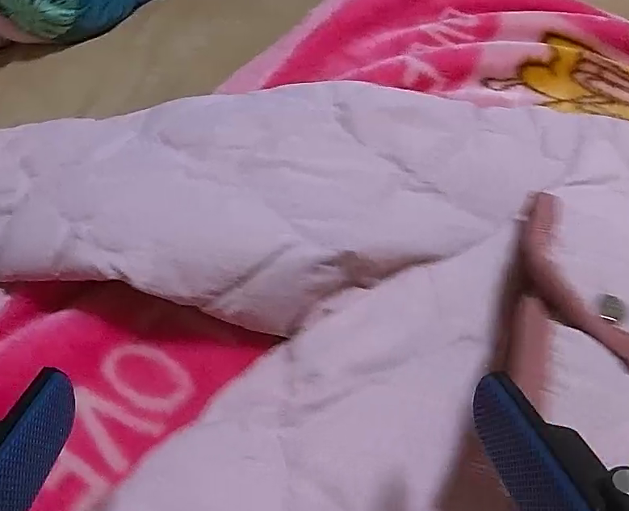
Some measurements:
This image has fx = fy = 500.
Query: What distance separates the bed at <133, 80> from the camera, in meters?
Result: Around 0.435 m.
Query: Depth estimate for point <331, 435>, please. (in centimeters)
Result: Around 17.9 cm.
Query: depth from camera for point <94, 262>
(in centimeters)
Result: Around 21.3 cm.
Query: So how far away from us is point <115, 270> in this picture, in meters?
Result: Around 0.209 m.
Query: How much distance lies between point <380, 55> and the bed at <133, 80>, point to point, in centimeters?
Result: Around 23.4 cm.
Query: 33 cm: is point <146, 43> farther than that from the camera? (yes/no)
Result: Yes.
